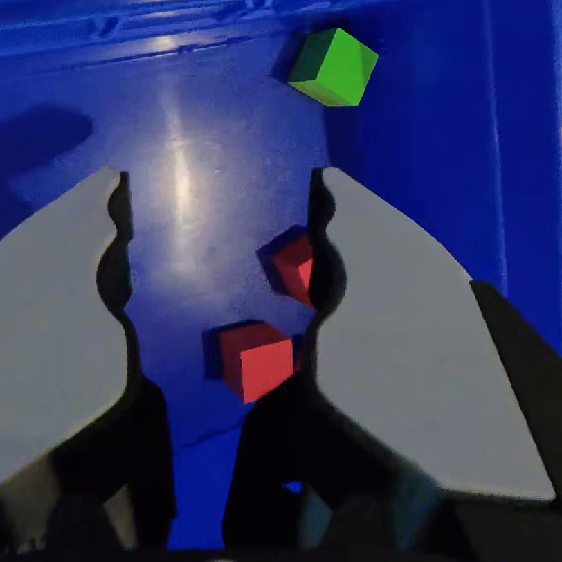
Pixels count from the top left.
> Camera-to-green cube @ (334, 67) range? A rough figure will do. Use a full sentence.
Relative to the camera, the green cube @ (334, 67) sits at a depth of 23 cm.
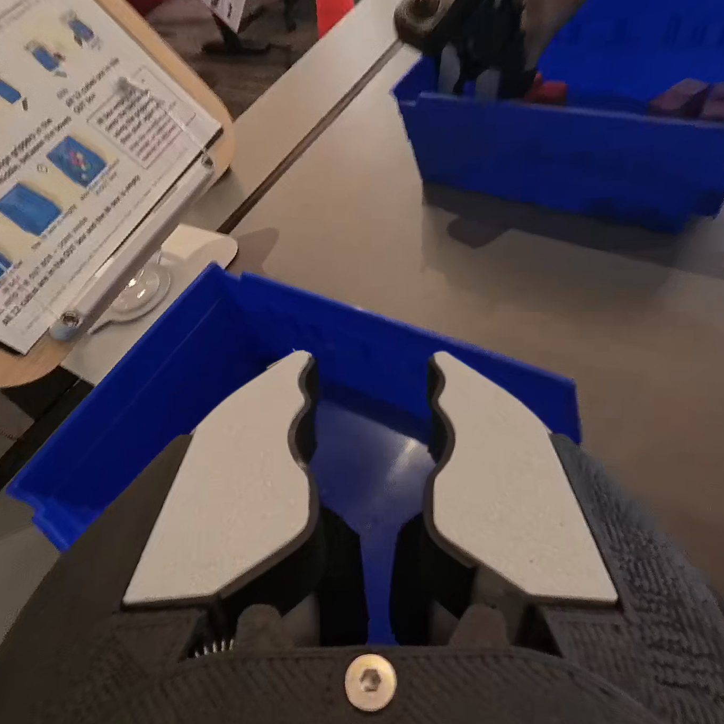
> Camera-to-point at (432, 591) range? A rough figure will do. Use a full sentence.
Relative to the camera, the point at (432, 591) sits at a depth of 7 cm.
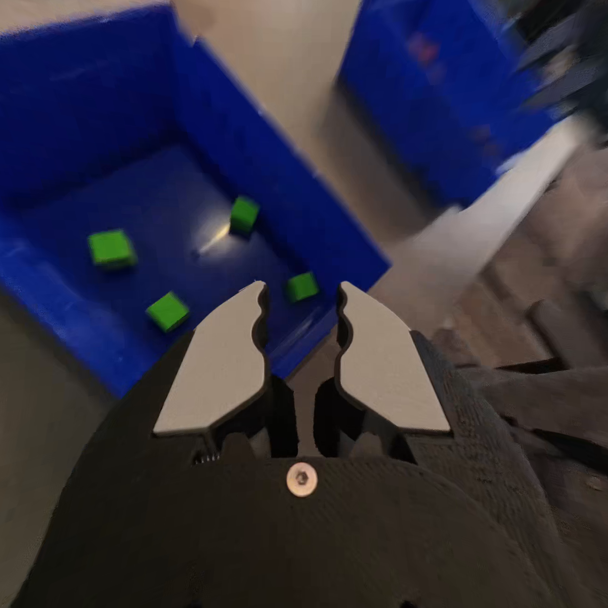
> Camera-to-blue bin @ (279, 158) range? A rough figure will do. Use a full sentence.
Relative to the camera, the blue bin @ (279, 158) sits at a depth of 23 cm.
